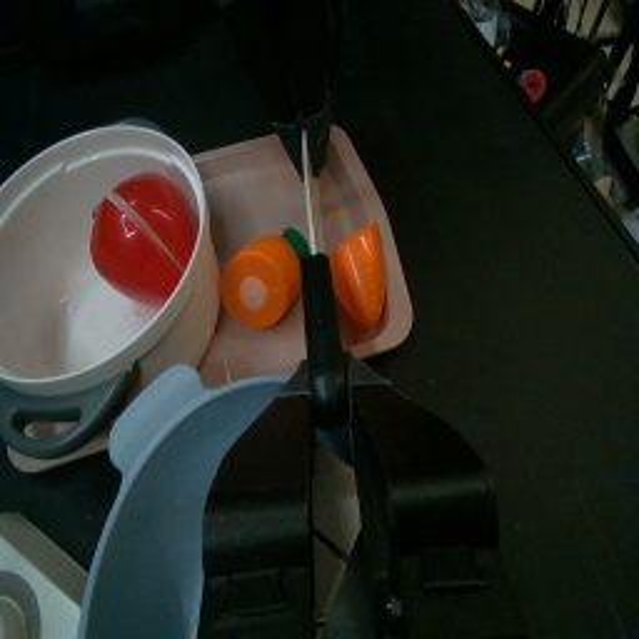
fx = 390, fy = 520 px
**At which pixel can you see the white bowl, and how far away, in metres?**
<51, 275>, 0.195 meters

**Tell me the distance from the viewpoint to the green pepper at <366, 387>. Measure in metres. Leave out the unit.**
Green pepper not found

